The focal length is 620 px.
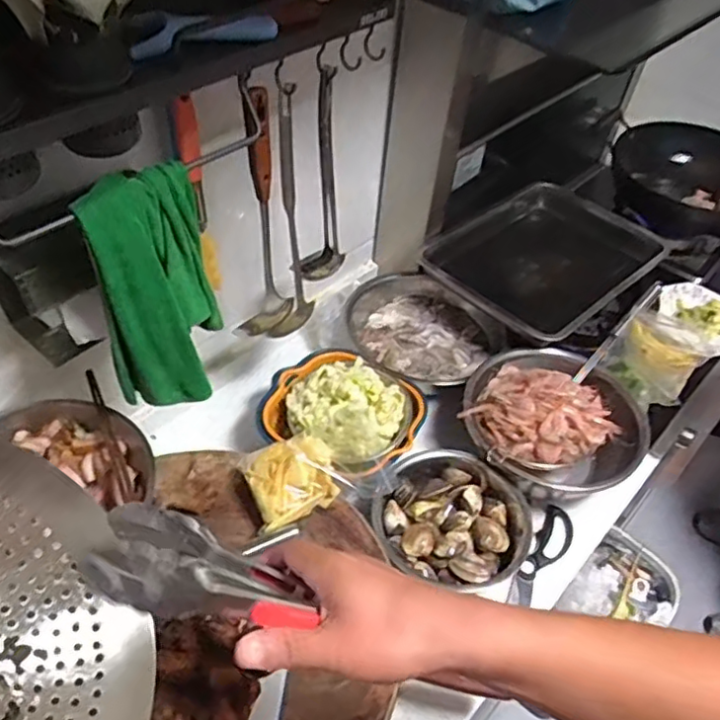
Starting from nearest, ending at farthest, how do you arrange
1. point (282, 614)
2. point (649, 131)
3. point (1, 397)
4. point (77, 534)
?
1. point (282, 614)
2. point (77, 534)
3. point (1, 397)
4. point (649, 131)

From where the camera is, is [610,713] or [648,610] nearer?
[610,713]

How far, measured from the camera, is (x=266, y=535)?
717 millimetres

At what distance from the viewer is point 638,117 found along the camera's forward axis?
1328 millimetres

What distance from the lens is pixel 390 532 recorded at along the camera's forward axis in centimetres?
79.4

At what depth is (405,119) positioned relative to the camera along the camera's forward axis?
93.4cm

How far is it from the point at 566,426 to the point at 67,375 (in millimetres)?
644

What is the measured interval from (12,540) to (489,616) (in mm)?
355

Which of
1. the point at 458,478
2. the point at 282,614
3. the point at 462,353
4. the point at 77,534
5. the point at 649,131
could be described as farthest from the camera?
the point at 649,131

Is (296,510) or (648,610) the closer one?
(296,510)

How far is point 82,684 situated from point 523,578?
1.773 feet

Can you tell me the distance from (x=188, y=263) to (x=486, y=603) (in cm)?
41.1

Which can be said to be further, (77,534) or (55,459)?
(55,459)

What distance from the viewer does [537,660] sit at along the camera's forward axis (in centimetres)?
36.5

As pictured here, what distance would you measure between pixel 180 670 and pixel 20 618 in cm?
14.9

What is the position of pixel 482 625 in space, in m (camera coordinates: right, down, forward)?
(0.076, 0.165, 0.370)

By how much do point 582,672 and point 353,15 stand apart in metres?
0.638

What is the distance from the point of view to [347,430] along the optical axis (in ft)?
2.680

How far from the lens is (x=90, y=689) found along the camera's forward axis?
45.1cm

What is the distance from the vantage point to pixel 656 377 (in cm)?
94.3

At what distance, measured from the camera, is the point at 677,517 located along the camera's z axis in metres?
1.764

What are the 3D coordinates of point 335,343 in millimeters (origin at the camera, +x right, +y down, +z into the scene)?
(-40, -24, 1012)

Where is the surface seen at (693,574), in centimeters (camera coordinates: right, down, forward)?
(95.9, 61.9, 173.7)
